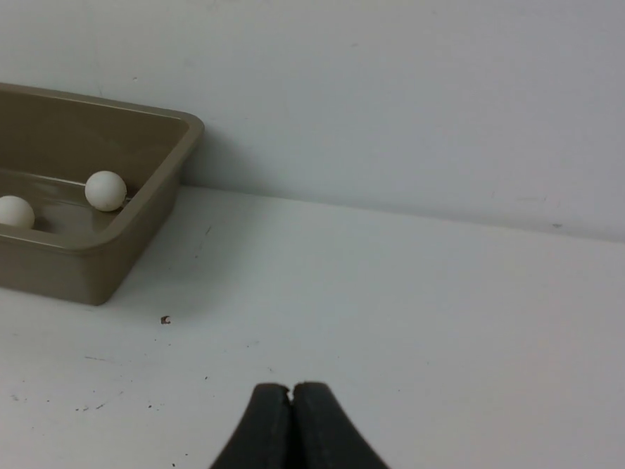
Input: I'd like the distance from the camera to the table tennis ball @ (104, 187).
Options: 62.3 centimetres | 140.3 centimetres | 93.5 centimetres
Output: 62.3 centimetres
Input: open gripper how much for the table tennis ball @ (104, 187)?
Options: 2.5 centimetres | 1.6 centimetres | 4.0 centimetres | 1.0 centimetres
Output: 4.0 centimetres
